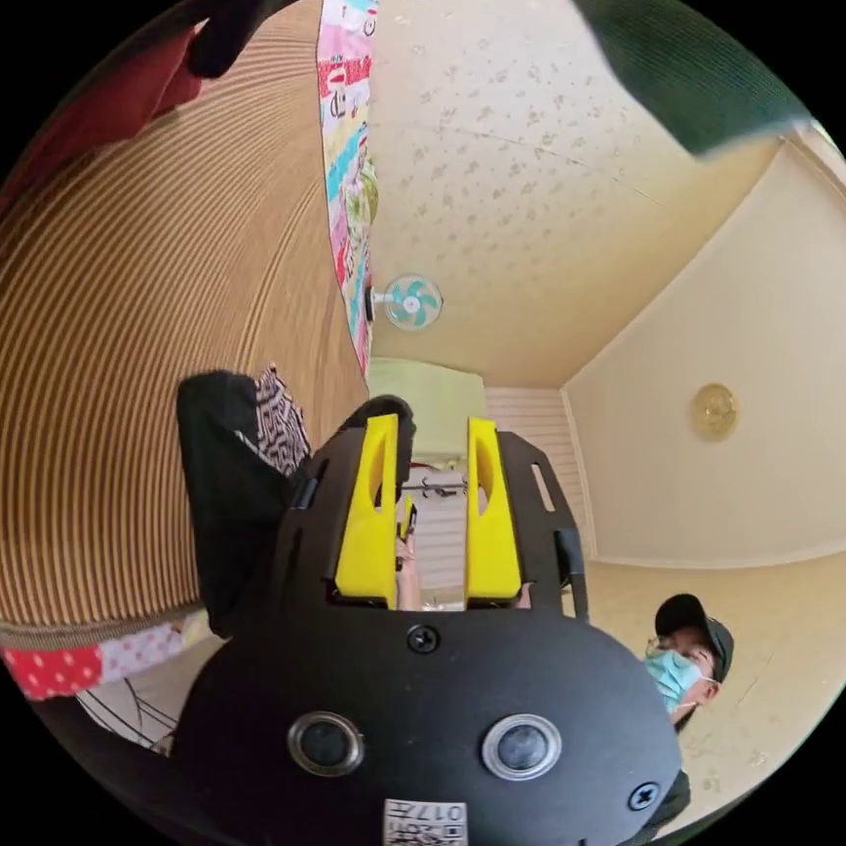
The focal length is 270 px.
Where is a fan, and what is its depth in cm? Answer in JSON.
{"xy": [410, 304], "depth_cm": 165.2}
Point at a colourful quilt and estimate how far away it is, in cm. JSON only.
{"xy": [352, 246], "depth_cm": 102.7}
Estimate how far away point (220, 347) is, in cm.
25.8
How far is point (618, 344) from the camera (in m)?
2.501
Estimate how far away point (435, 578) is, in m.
2.484
